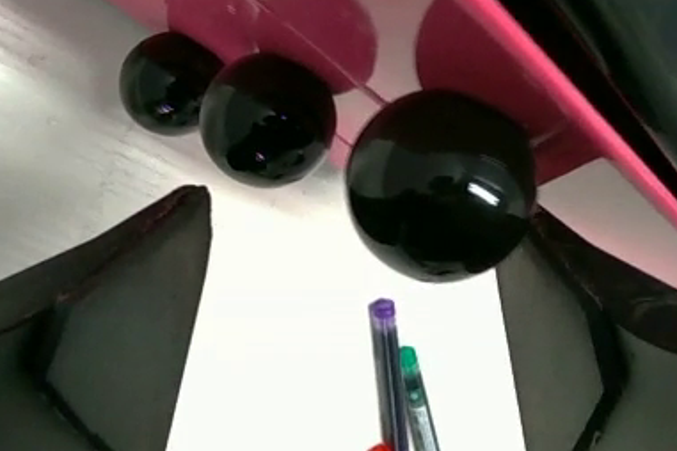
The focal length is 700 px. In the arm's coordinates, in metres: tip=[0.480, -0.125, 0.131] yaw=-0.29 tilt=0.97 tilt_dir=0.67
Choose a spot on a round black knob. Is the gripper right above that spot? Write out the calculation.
Round black knob: at (441, 167)
Going straight down, the gripper lands at: (142, 136)
Offset right in the picture ≈ -0.014 m (measured in the arm's xy plane; from this camera angle, the point appears right of the landing spot)
Offset up in the picture ≈ 0.017 m (measured in the arm's xy plane; from this camera angle, the point appears below the landing spot)
Picture right, in the arm's axes = (cos(yaw), sin(yaw)) = (cos(-0.29), sin(-0.29)) = (0.958, -0.286)
Picture up, in the arm's axes = (-sin(yaw), cos(yaw)) = (0.286, 0.958)
Move = offset right × picture right + offset up × picture up = -0.014 × (0.958, -0.286) + 0.017 × (0.286, 0.958) = (-0.009, 0.020) m
Target = tip + move = (0.480, -0.125) + (-0.009, 0.020) = (0.471, -0.105) m
Length of the move = √((-0.009)² + 0.020²) = 0.022 m
Lined up (within 0.02 m)? 0.022 ≥ 0.02, so no
